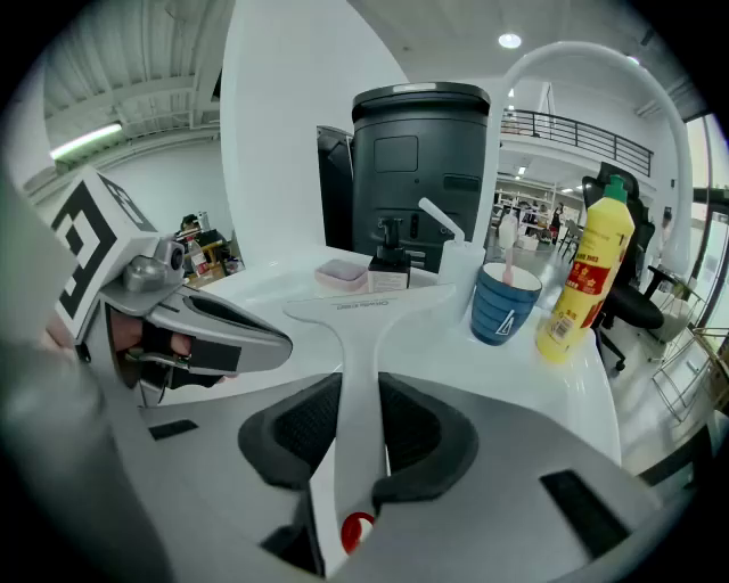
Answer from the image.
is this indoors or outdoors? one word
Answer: Indoors
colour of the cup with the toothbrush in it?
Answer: blue
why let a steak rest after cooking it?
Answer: Resting lets the juices settle so less runs out when you cut it.
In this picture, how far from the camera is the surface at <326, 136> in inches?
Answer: 27 in.
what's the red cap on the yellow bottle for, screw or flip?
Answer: The cap on the yellow bottle is green, not red, and I can't tell how it opens.
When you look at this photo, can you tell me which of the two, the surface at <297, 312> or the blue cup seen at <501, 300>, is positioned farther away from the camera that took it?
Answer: The blue cup seen at <501, 300>.
